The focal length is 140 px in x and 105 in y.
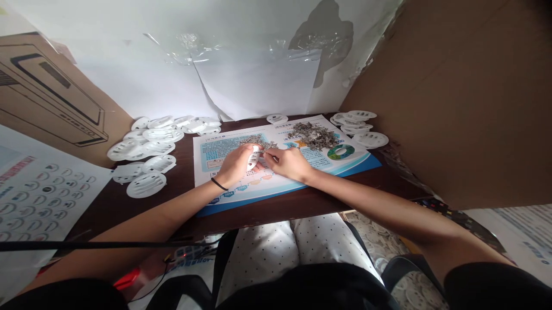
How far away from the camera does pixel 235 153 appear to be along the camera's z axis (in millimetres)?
260

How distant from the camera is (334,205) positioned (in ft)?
0.87

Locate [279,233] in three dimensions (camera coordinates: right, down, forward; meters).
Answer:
(0.010, 0.292, 0.388)

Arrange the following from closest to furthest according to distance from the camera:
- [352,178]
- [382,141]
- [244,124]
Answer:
[352,178] < [382,141] < [244,124]

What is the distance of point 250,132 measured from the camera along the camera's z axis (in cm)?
41.5

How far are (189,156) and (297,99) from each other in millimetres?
378

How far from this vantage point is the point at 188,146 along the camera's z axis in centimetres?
37.9

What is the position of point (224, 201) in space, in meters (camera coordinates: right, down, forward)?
(-0.100, 0.118, 0.269)

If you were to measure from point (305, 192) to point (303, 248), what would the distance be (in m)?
0.26

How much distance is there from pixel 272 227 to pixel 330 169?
27.9 cm

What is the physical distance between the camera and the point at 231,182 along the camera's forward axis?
25.3 cm

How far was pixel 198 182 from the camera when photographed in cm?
29.8

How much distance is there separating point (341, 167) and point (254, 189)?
207 millimetres

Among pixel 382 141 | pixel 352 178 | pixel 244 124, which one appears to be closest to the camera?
pixel 352 178

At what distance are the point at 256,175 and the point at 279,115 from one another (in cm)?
29.6

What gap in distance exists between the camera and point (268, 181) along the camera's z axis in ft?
0.97

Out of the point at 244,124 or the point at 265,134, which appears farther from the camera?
the point at 244,124

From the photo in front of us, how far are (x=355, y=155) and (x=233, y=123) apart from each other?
387 millimetres

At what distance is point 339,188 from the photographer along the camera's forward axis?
238 millimetres

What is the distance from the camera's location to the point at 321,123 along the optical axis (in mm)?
442

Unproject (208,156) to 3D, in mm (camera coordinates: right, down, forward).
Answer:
(-170, 1, 349)

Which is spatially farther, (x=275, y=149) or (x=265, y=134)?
(x=265, y=134)

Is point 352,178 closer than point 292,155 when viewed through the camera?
No
